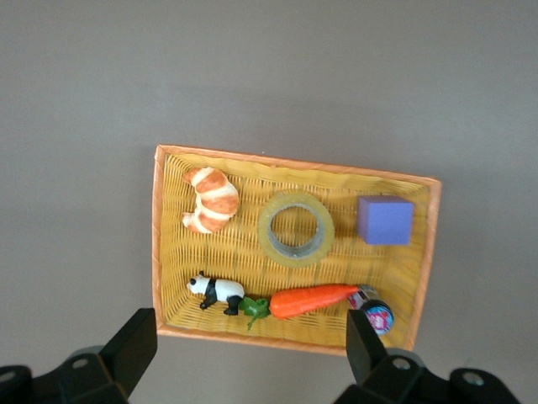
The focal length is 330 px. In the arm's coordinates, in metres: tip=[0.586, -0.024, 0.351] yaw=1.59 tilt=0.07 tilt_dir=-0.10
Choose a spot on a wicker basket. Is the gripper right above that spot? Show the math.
Wicker basket: pixel (229, 254)
Where the gripper would land: (266, 216)
Error right in the picture ≈ -0.063 m
Error up in the picture ≈ -0.071 m
Picture right, in the arm's axes = (cos(yaw), sin(yaw)) = (cos(1.59), sin(1.59)) = (-0.019, 1.000)
Picture up, in the arm's axes = (-sin(yaw), cos(yaw)) = (-1.000, -0.019)
Move = error right × picture right + error up × picture up = -0.063 × (-0.019, 1.000) + (-0.071) × (-1.000, -0.019) = (0.072, -0.062) m
Target = tip + move = (0.586, -0.024) + (0.072, -0.062) = (0.658, -0.086) m
Distance to move = √(0.072² + (-0.062)²) = 0.095 m
Lined up (within 0.02 m)? 0.095 ≥ 0.02, so no
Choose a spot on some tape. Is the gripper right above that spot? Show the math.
Tape: pixel (288, 256)
Where the gripper would land: (266, 216)
Error right in the picture ≈ 0.032 m
Error up in the picture ≈ -0.062 m
Picture right, in the arm's axes = (cos(yaw), sin(yaw)) = (cos(1.59), sin(1.59)) = (-0.019, 1.000)
Picture up, in the arm's axes = (-sin(yaw), cos(yaw)) = (-1.000, -0.019)
Move = error right × picture right + error up × picture up = 0.032 × (-0.019, 1.000) + (-0.062) × (-1.000, -0.019) = (0.061, 0.033) m
Target = tip + move = (0.586, -0.024) + (0.061, 0.033) = (0.647, 0.009) m
Distance to move = √(0.061² + 0.033²) = 0.069 m
Lined up (within 0.02 m)? 0.069 ≥ 0.02, so no
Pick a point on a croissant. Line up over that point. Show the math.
Croissant: pixel (217, 197)
Where the gripper would land: (266, 216)
Error right in the picture ≈ -0.069 m
Error up in the picture ≈ 0.029 m
Picture right, in the arm's axes = (cos(yaw), sin(yaw)) = (cos(1.59), sin(1.59)) = (-0.019, 1.000)
Picture up, in the arm's axes = (-sin(yaw), cos(yaw)) = (-1.000, -0.019)
Move = error right × picture right + error up × picture up = -0.069 × (-0.019, 1.000) + 0.029 × (-1.000, -0.019) = (-0.028, -0.070) m
Target = tip + move = (0.586, -0.024) + (-0.028, -0.070) = (0.558, -0.094) m
Distance to move = √((-0.028)² + (-0.070)²) = 0.075 m
Lined up before the move (within 0.02 m)? 0.075 ≥ 0.02, so no
